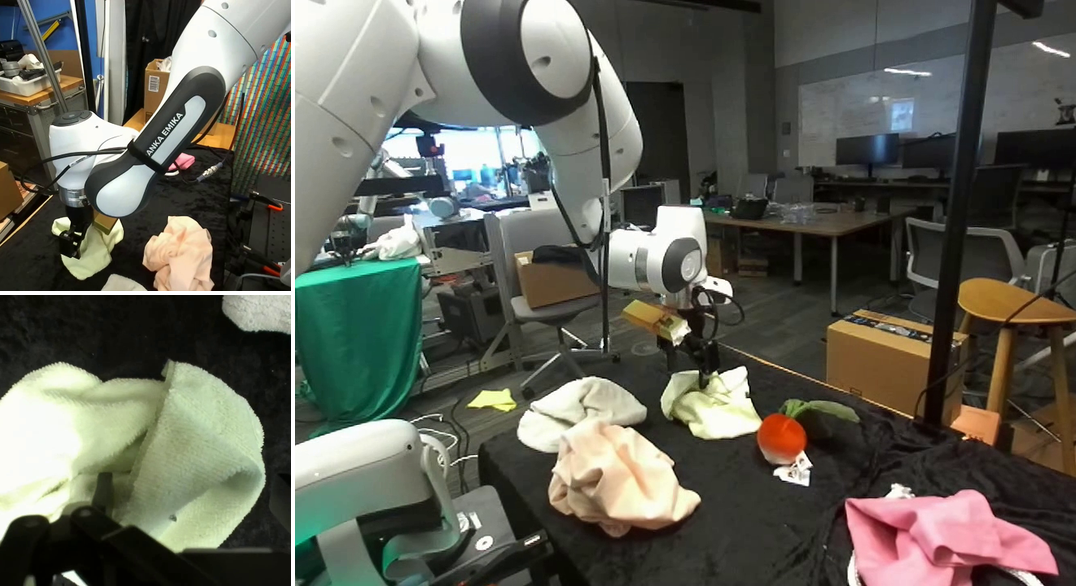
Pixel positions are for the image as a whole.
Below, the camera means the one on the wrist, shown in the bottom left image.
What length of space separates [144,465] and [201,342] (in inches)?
4.02

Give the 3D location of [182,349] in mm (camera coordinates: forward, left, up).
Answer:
(201, -25, 61)

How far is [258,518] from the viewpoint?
9.88 inches

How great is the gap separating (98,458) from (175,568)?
0.319 ft

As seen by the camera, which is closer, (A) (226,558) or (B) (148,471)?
(A) (226,558)

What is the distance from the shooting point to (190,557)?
0.091 metres

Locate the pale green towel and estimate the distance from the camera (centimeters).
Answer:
[196, 428], 14.3 centimeters

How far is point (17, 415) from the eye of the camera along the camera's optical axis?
17.7cm

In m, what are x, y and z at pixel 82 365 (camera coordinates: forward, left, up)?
(0.199, 0.043, 0.050)

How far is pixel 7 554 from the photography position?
0.090 metres

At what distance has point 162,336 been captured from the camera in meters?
0.197

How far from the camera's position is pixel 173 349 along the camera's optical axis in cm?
20.0

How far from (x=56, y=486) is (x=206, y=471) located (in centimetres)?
9.4

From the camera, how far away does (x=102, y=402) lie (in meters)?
0.166

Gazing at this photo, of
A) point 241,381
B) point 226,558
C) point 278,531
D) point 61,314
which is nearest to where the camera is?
point 226,558

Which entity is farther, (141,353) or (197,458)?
(141,353)

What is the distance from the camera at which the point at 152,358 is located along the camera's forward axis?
7.92 inches

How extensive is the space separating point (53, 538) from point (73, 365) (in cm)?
12.6
